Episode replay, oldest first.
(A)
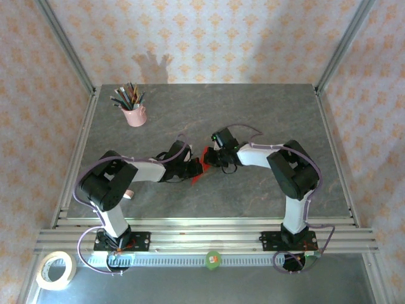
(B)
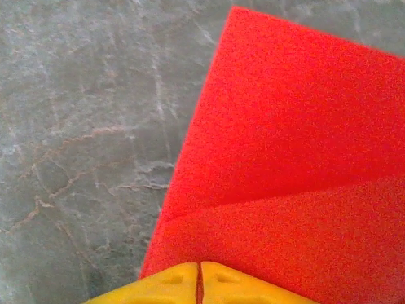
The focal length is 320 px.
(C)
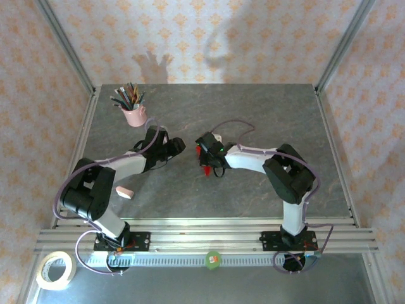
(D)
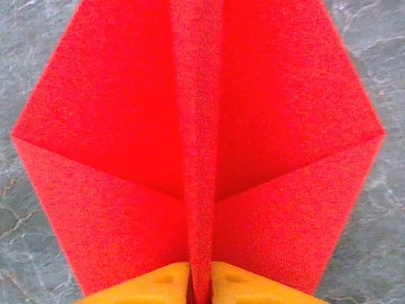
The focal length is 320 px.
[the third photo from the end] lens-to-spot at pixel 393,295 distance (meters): 0.064
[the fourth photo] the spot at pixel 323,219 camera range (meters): 0.095
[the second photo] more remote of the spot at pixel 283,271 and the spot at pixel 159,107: spot at pixel 159,107
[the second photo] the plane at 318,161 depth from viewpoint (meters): 0.072
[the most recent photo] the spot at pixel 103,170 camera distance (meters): 0.093
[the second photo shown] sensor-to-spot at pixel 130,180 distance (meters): 0.111
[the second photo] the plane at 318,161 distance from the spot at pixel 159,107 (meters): 0.051
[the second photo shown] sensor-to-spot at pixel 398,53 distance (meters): 0.065
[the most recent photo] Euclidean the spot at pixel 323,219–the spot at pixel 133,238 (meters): 0.057
